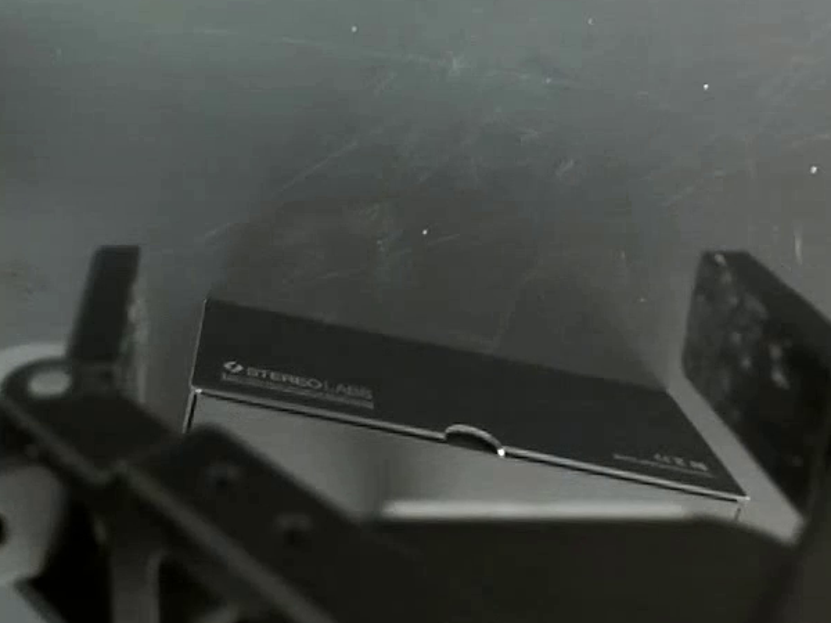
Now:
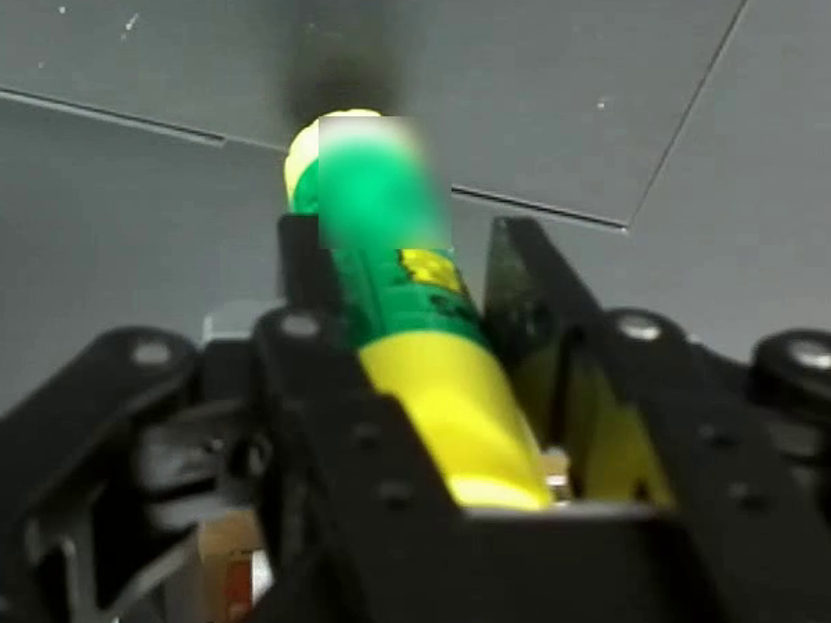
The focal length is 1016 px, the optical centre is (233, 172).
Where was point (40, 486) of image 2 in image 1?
on the gripper
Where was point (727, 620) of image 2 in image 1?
on the gripper
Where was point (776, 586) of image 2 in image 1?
on the gripper
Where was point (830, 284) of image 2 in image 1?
out of view
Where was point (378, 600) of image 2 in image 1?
on the gripper
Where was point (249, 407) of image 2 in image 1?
on the gripper
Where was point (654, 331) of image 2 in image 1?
on the gripper
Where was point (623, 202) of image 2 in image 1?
out of view
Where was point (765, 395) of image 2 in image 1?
on the gripper
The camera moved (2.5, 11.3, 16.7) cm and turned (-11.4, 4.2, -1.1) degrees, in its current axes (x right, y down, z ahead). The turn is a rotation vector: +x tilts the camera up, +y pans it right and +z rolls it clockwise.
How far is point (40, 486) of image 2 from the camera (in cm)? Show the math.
Same point in image 1: it moves with the camera, so can't triangulate
Depth ≈ 9.6 cm
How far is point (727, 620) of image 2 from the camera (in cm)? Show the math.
Same point in image 1: it moves with the camera, so can't triangulate
Depth ≈ 7.5 cm
